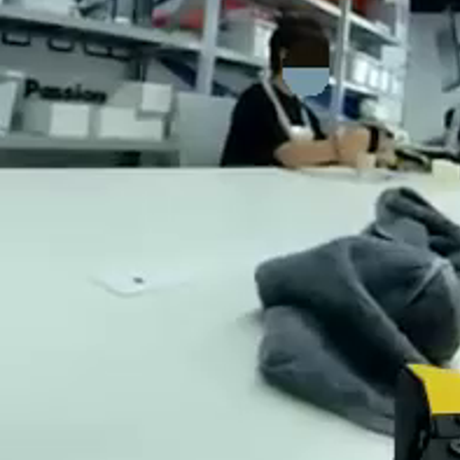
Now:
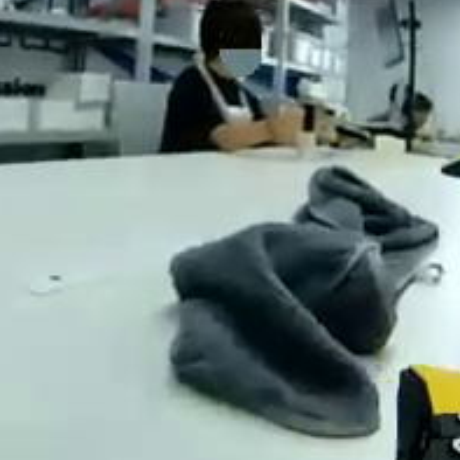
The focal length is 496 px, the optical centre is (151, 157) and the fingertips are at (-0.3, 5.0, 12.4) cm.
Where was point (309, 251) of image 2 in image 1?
[388, 265]
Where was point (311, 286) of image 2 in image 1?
[392, 298]
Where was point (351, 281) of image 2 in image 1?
[426, 296]
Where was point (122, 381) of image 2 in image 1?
[204, 381]
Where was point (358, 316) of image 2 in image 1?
[433, 329]
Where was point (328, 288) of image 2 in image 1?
[406, 301]
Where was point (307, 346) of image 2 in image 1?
[389, 354]
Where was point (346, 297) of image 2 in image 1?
[423, 311]
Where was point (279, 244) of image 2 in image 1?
[363, 257]
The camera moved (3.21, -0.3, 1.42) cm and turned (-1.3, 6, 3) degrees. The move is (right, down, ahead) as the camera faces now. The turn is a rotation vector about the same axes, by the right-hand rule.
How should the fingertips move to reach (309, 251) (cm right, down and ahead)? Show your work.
Match in image 1: (388, 265)
Lens distortion: too large to triangulate
Depth by eye ≈ 32.1 cm
Right of the camera ≈ 10.8 cm
Down from the camera ≈ 6.3 cm
From the fingertips = (right, down, depth) - fingertips = (10.8, 6.3, 32.1) - (-0.3, 5.0, 12.4) = (11.1, 1.3, 19.7) cm
Would closing now pinch that exact spot? no
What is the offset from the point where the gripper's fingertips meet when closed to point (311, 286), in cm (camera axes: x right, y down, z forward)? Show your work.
Match in image 1: (392, 298)
Lens distortion: too large to triangulate
Depth by eye ≈ 31.5 cm
Right of the camera ≈ 10.9 cm
Down from the camera ≈ 8.7 cm
From the fingertips = (right, down, depth) - fingertips = (10.9, 8.7, 31.5) - (-0.3, 5.0, 12.4) = (11.2, 3.7, 19.1) cm
Would closing now pinch that exact spot? no
